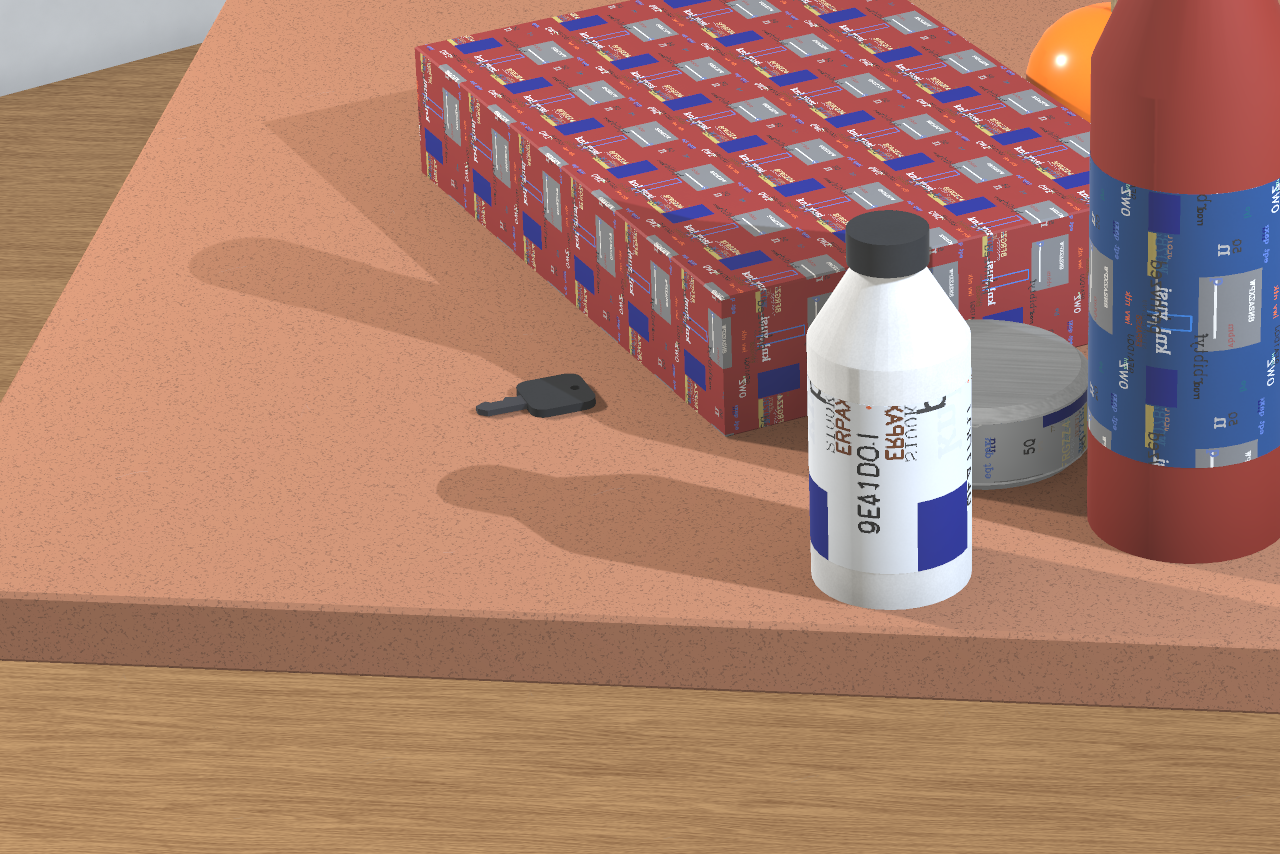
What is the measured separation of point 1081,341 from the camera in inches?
78.92

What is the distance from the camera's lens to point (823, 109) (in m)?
2.077

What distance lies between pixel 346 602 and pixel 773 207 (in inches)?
10.65

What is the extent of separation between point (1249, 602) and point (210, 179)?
57.8cm

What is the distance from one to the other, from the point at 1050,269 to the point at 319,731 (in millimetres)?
1704

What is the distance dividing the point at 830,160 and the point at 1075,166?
100mm

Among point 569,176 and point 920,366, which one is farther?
point 569,176

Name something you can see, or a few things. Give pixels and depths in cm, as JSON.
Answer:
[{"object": "bottle", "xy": [889, 425], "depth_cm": 178.3}]

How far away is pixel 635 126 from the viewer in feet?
6.782

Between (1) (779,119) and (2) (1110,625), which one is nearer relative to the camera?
(2) (1110,625)

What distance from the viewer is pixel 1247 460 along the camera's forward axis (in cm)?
182.7

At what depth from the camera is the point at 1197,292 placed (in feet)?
5.875

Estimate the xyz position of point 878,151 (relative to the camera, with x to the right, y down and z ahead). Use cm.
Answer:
(9.8, -11.3, 203.6)

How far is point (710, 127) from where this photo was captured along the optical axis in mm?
2064

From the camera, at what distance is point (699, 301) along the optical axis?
193.6 centimetres

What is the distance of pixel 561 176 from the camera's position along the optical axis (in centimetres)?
203.5

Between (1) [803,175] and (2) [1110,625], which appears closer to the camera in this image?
(2) [1110,625]

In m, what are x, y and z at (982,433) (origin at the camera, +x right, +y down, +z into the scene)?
(0.130, 0.002, 1.883)
